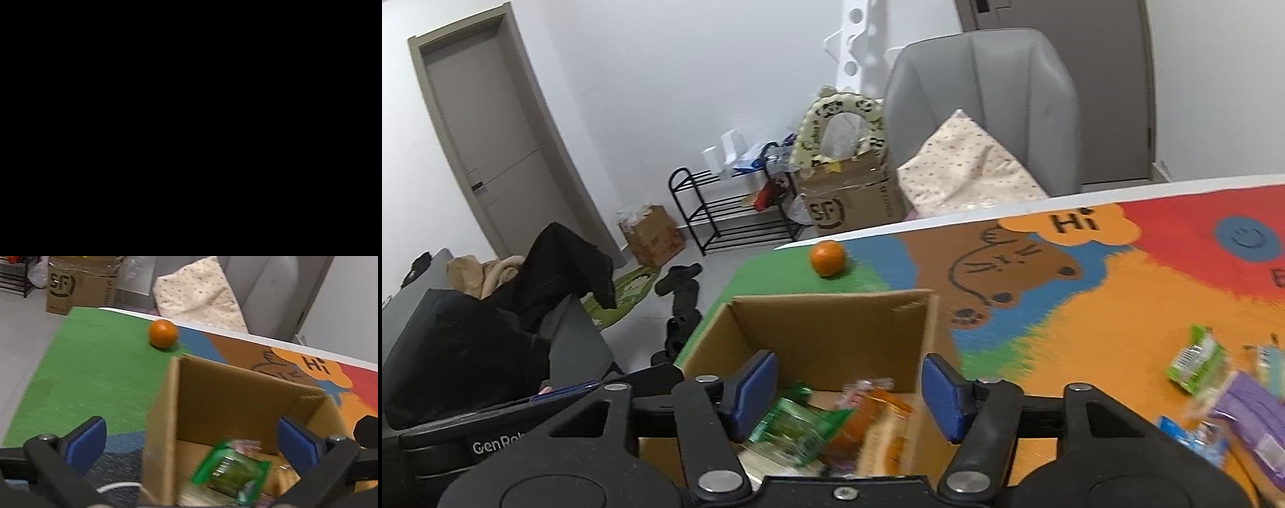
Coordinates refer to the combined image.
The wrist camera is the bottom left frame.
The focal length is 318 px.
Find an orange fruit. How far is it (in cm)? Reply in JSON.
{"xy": [163, 334], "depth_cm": 44.3}
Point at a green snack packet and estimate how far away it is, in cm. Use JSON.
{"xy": [232, 472], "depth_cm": 23.3}
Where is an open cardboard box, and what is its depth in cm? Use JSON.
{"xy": [217, 398], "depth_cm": 28.4}
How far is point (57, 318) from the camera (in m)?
1.72
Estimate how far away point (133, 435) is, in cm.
30.8
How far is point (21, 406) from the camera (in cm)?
28.8
